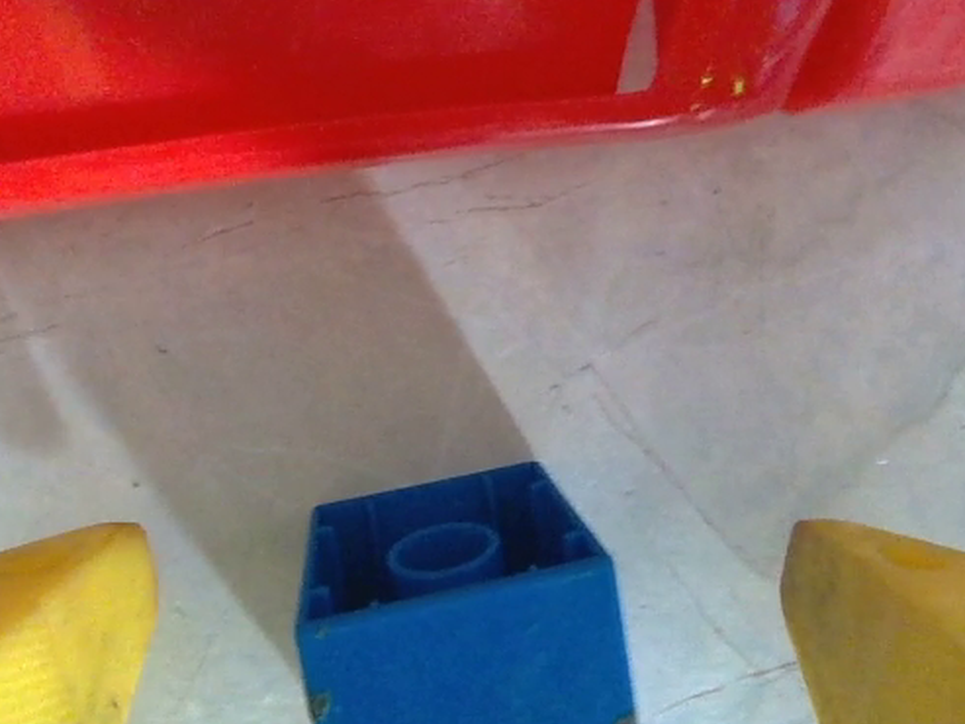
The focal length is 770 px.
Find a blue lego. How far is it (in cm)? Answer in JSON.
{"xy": [457, 634], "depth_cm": 7.3}
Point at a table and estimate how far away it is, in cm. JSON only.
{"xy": [825, 312], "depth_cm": 11.0}
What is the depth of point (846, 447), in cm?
11.2
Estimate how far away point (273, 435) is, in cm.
10.1
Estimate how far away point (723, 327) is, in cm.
10.8
